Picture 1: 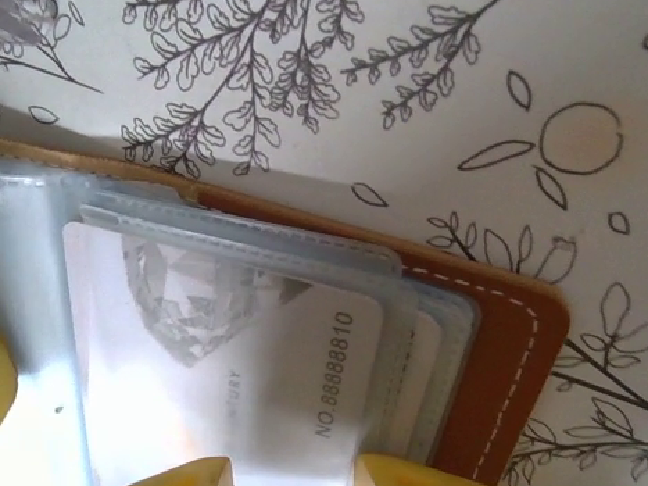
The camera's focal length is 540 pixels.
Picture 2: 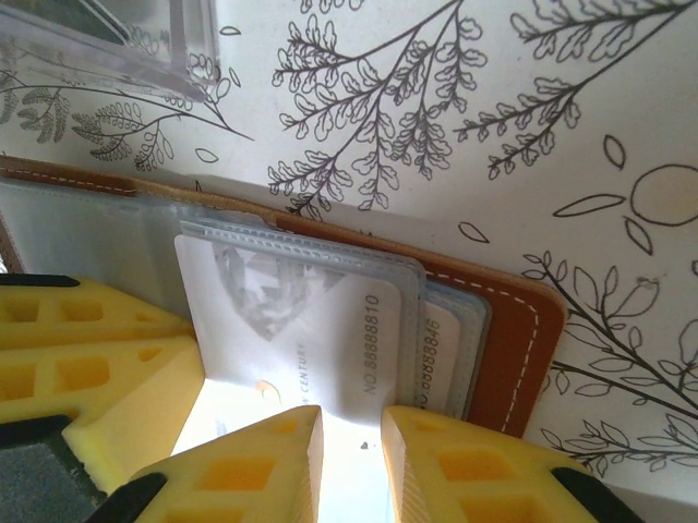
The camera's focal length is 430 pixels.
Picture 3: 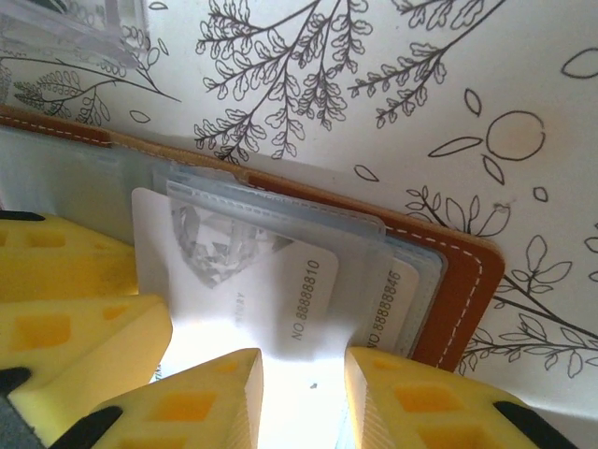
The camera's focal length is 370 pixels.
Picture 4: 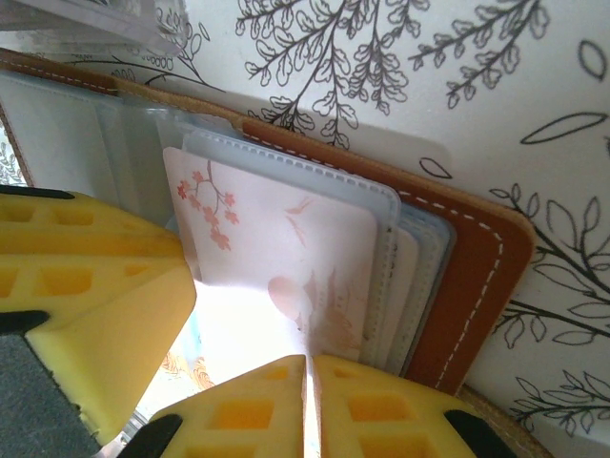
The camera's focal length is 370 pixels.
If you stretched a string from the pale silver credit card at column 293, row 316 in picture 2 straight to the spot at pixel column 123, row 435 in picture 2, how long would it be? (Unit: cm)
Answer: roughly 4.2 centimetres
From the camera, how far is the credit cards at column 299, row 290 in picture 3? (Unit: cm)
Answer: roughly 8.7 centimetres
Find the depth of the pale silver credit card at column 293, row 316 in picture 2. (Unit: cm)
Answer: roughly 8.9 centimetres
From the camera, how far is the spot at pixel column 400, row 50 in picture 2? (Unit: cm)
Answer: roughly 6.6 centimetres
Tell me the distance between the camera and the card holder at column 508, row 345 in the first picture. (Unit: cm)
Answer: roughly 7.8 centimetres
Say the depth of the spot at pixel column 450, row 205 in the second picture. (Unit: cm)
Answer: roughly 7.3 centimetres
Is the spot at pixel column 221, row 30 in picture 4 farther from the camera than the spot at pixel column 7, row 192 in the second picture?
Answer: no
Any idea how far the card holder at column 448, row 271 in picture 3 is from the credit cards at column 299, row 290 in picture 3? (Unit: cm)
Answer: roughly 3.4 centimetres
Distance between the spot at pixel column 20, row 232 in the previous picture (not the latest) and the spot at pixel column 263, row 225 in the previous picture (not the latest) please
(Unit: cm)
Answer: roughly 7.2 centimetres
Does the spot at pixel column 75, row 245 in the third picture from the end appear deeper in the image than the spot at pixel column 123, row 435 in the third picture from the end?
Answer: yes
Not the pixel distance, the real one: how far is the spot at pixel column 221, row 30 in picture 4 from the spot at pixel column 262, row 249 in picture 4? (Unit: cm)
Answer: roughly 4.6 centimetres
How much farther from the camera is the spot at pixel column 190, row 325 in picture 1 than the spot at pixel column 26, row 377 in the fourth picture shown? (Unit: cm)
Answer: 2.4 centimetres
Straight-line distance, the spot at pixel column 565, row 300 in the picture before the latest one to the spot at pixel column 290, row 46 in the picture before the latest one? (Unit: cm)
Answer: roughly 7.5 centimetres
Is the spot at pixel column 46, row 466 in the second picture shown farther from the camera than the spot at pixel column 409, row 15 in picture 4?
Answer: yes
